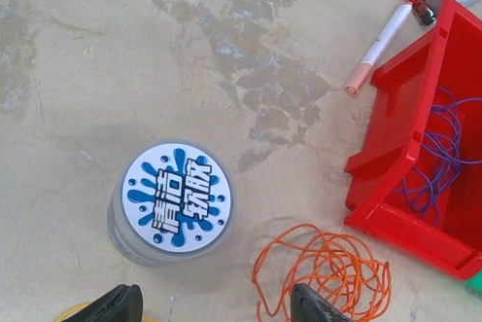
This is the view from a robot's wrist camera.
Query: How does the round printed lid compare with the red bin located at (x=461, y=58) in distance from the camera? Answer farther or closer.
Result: Closer
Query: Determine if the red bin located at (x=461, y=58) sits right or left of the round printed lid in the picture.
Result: Right
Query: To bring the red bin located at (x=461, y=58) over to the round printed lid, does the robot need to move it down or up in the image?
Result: Down
